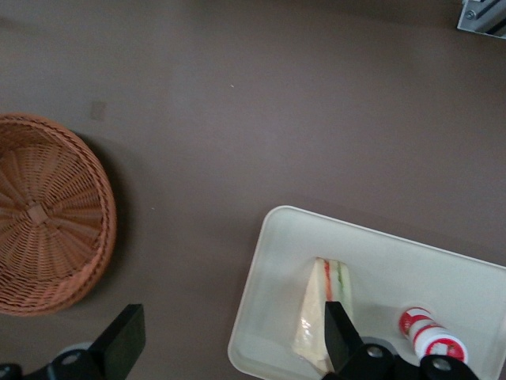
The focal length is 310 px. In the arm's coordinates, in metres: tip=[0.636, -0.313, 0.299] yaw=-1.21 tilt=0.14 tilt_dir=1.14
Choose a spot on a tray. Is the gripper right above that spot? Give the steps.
Tray: pixel (398, 273)
Spot straight below the gripper: (265, 216)
Gap right in the image ≈ 0.194 m
Gap up in the image ≈ -0.084 m
Image right, in the arm's axes = (cos(yaw), sin(yaw)) = (cos(-1.21), sin(-1.21)) = (0.353, -0.936)
Image up, in the arm's axes = (-sin(yaw), cos(yaw)) = (0.936, 0.353)
Move = gap right * image right + gap up * image up = 0.194 * (0.353, -0.936) + (-0.084) * (0.936, 0.353) = (-0.010, -0.211) m
New position = tip + move = (0.636, -0.313) + (-0.010, -0.211) = (0.626, -0.524) m
Distance to move = sqrt((-0.010)^2 + (-0.211)^2) = 0.211 m
Lined up (within 0.02 m)? 0.211 >= 0.02, so no
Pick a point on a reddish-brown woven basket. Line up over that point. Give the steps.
Reddish-brown woven basket: pixel (57, 201)
Spot straight below the gripper: (265, 216)
Gap right in the image ≈ -0.327 m
Gap up in the image ≈ 0.022 m
Image right, in the arm's axes = (cos(yaw), sin(yaw)) = (cos(-1.21), sin(-1.21)) = (0.353, -0.936)
Image up, in the arm's axes = (-sin(yaw), cos(yaw)) = (0.936, 0.353)
Move = gap right * image right + gap up * image up = -0.327 * (0.353, -0.936) + 0.022 * (0.936, 0.353) = (-0.095, 0.314) m
New position = tip + move = (0.636, -0.313) + (-0.095, 0.314) = (0.541, 0.001) m
Distance to move = sqrt((-0.095)^2 + 0.314^2) = 0.328 m
Lined up to begin with (within 0.02 m)? 0.328 >= 0.02, so no
